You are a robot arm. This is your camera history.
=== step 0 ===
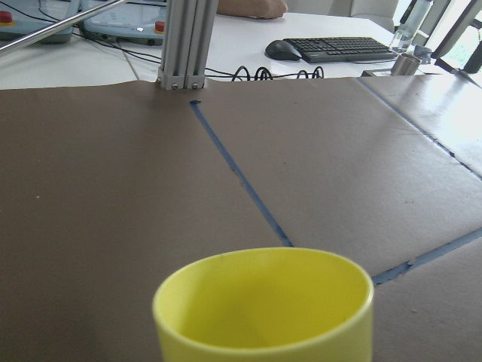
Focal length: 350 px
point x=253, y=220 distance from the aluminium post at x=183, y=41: 29.3cm
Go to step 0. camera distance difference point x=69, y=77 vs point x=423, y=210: 19.2cm
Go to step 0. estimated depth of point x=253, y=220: 37.4cm
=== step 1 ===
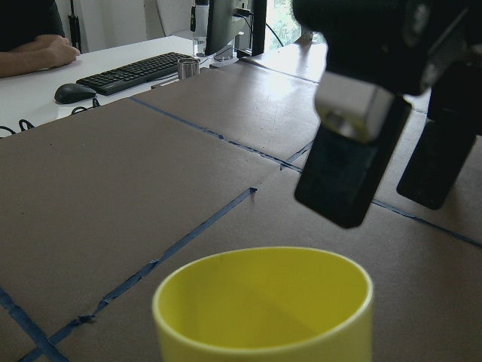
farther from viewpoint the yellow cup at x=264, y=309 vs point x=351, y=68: the yellow cup at x=264, y=309
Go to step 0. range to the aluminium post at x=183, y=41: 50.6cm
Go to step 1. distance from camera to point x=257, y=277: 16.6cm
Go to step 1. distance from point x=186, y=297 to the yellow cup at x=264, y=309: 3.7cm
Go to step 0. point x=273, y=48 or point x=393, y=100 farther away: point x=273, y=48
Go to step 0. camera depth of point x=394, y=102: 70.2cm
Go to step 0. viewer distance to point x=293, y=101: 60.3cm
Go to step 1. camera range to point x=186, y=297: 15.3cm
